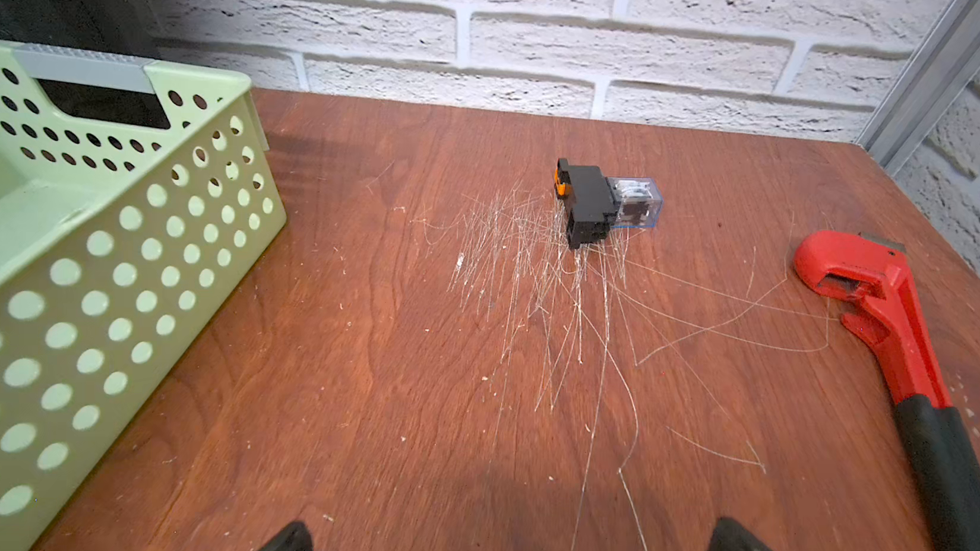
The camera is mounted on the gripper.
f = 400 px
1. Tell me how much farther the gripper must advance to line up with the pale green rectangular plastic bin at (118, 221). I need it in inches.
3.4
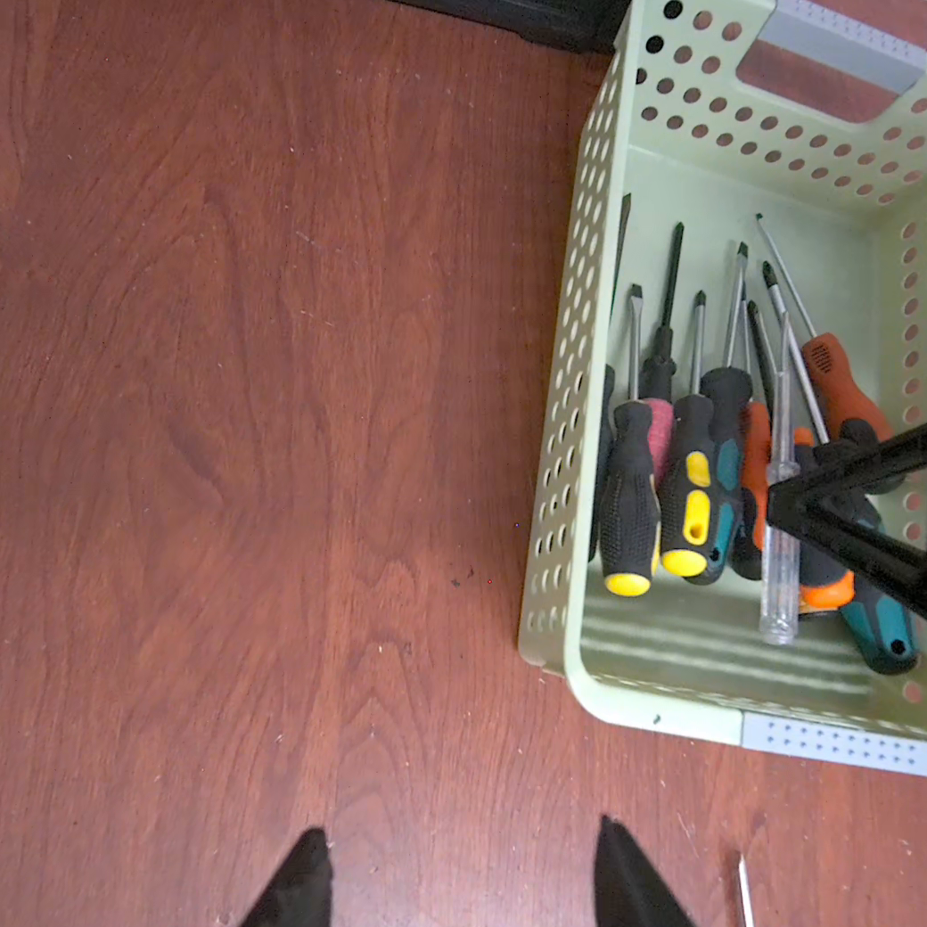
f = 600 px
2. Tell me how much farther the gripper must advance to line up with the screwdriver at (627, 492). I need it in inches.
6.4
